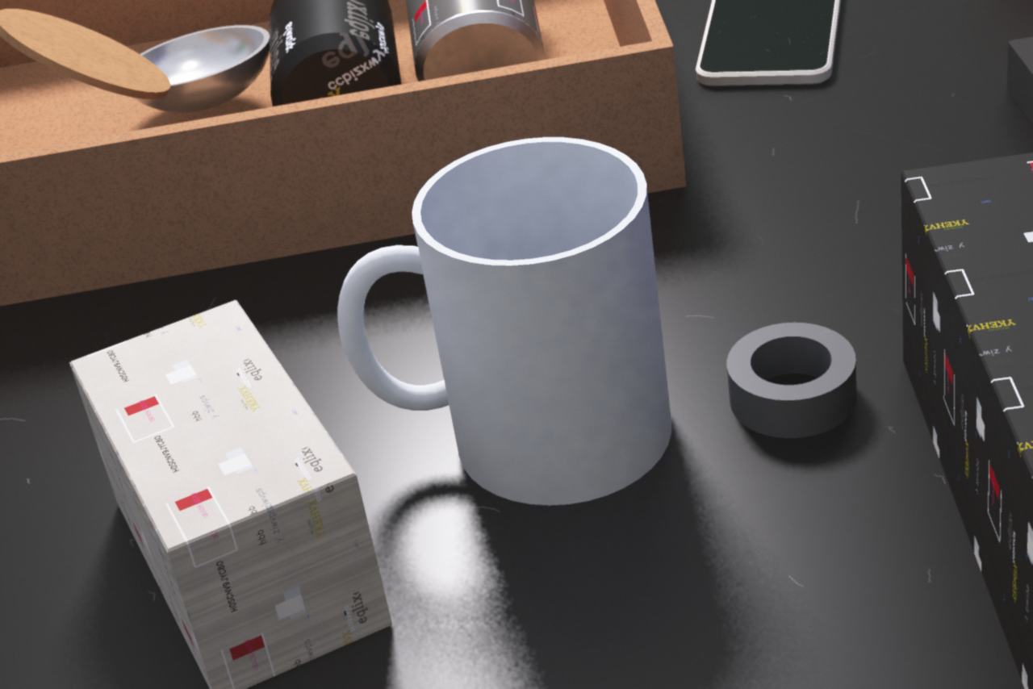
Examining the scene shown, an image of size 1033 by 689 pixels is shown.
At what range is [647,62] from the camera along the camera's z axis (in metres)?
0.850

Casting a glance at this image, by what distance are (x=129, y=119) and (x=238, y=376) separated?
1.210 feet

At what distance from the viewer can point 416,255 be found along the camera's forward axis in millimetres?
698

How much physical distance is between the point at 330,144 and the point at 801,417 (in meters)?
0.264

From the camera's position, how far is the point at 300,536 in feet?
2.091

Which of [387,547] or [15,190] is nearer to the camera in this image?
[387,547]

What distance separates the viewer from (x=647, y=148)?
0.876m

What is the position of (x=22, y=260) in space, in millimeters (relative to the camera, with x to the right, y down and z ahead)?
(-231, -39, 873)

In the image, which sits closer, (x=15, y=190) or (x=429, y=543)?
(x=429, y=543)

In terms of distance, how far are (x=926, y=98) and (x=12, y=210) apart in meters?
0.444

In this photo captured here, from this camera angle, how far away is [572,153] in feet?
2.357

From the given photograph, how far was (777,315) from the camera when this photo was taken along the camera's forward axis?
79.8cm

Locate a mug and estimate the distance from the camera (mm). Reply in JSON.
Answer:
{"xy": [537, 326], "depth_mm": 668}

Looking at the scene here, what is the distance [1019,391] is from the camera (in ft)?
1.947

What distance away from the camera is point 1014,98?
91.4 cm

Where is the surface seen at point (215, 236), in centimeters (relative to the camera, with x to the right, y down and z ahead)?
(-14.2, -5.1, 87.7)

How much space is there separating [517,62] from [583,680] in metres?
0.395

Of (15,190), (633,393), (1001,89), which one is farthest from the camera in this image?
(1001,89)
